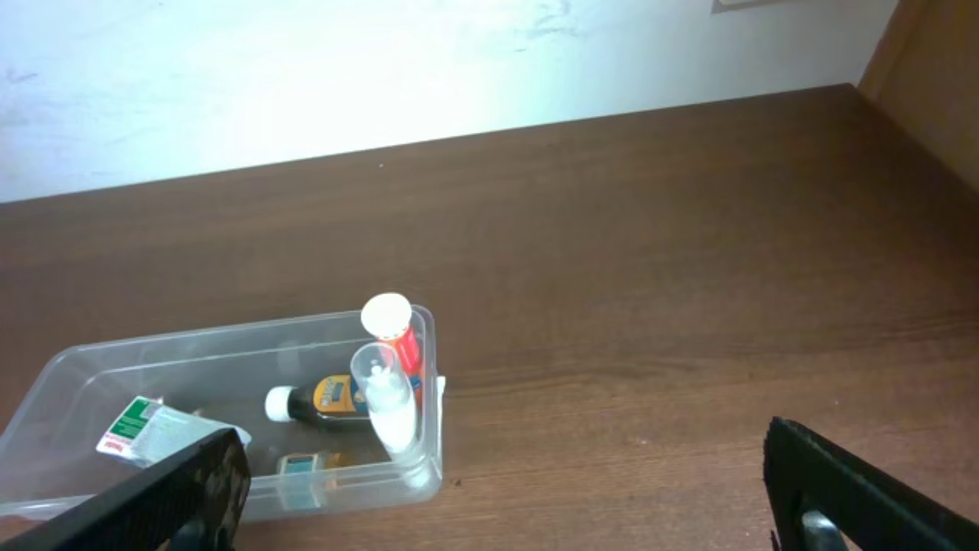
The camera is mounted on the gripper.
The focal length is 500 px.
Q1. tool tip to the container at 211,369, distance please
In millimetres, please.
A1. roughly 421 millimetres

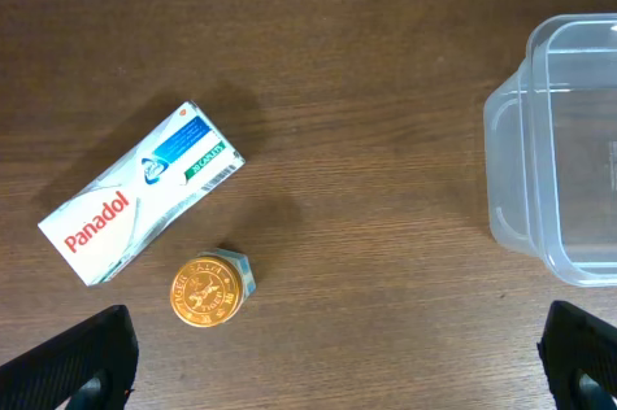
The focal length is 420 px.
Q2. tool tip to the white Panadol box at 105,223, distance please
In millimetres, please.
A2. roughly 215 millimetres

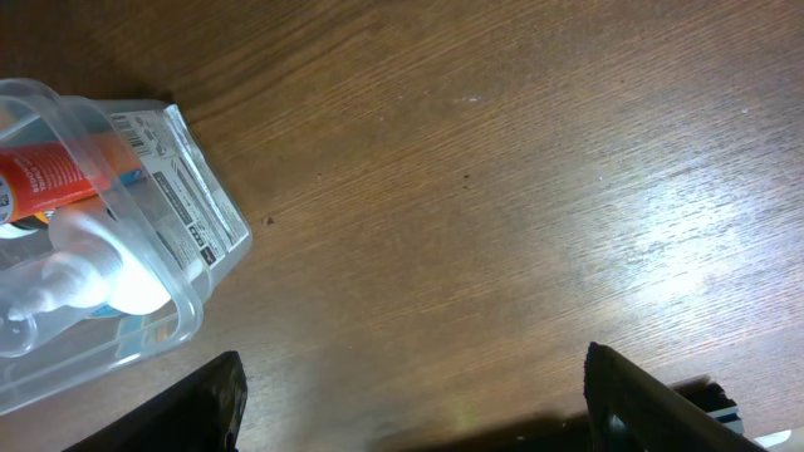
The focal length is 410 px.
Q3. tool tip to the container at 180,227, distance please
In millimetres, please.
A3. roughly 163 millimetres

